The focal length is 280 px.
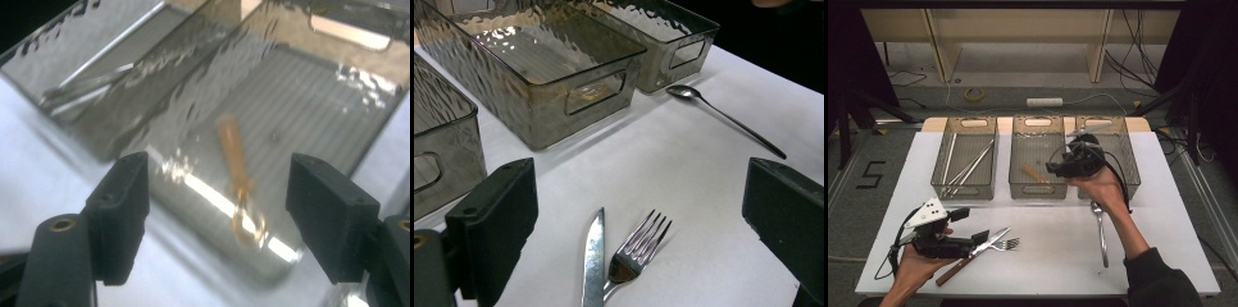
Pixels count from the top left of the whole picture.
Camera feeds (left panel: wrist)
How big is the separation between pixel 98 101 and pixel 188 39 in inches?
4.72

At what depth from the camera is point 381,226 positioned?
70 millimetres

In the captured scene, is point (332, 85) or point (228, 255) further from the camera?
point (332, 85)

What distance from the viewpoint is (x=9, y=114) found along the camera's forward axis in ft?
1.16

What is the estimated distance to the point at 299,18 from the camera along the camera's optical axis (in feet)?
1.04

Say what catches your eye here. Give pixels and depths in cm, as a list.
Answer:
- wooden-handled spoon (238, 174): 27.0 cm

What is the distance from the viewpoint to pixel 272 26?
1.062ft

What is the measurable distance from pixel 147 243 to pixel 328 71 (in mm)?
271

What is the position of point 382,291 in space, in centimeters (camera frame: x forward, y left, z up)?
(6.6, -4.1, -3.2)

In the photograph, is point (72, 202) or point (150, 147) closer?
point (150, 147)

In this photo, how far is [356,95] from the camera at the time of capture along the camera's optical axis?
0.988 feet

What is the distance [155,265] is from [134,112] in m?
0.15

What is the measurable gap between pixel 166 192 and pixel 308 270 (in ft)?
0.46

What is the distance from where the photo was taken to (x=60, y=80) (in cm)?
36.1

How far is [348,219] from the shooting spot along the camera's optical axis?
0.07 m

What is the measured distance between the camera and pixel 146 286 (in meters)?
0.23

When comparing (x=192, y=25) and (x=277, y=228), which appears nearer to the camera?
(x=277, y=228)

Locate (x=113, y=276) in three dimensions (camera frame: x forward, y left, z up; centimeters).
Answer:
(7.1, 2.4, -3.2)
